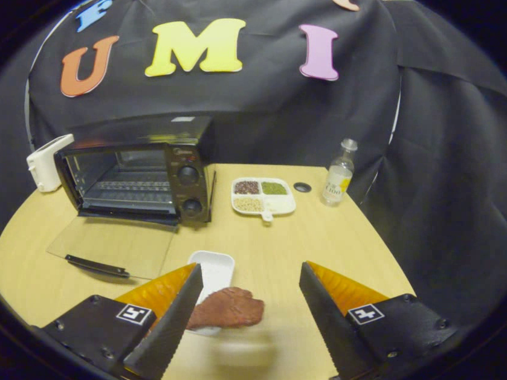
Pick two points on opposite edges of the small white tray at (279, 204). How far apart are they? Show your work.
Actual size ~ 15.4 cm
Edges: (231, 198), (294, 201)
Size in the image = sqrt((294 - 231)**2 + (201 - 198)**2) = 63 px
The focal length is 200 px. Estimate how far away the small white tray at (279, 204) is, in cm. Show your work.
Distance = focal length * actual size / size in the image = 200 * 15.4 / 63 = 48.9 cm
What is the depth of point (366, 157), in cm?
77.5
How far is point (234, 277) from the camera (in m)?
0.290
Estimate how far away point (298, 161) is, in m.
0.777
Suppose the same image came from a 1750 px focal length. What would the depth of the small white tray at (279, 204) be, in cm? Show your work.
Distance = focal length * actual size / size in the image = 1750 * 15.4 / 63 = 427.8 cm
